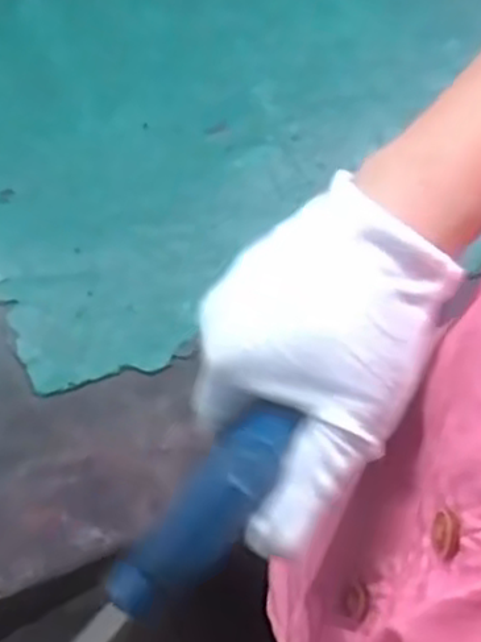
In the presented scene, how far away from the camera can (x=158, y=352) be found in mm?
542

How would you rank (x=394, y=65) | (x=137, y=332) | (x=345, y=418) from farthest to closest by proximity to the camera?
(x=394, y=65)
(x=137, y=332)
(x=345, y=418)

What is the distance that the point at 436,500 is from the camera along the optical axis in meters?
0.25

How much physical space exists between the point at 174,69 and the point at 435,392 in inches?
15.86

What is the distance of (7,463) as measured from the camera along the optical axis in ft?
1.68

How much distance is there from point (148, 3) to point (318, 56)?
12.9cm

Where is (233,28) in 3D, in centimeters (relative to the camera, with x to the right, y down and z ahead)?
(-0.5, -21.0, 63.4)

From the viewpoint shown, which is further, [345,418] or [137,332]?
[137,332]

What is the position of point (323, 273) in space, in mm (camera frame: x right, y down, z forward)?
(27, -16, 292)

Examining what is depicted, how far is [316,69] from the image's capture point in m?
0.62

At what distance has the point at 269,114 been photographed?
0.61m

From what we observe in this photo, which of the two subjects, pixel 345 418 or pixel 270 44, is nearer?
pixel 345 418

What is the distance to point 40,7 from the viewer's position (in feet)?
2.05

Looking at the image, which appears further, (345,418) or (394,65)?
(394,65)

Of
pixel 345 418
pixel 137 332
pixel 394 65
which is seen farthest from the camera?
pixel 394 65

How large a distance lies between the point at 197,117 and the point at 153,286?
0.425 feet

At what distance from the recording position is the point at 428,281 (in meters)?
0.29

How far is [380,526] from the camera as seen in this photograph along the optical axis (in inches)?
12.27

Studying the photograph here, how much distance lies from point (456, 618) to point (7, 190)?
436mm

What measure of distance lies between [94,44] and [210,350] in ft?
1.31

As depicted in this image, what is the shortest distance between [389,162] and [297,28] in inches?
14.15

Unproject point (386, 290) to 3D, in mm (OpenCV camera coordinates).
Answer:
(47, -10, 289)

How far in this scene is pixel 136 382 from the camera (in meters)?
0.53
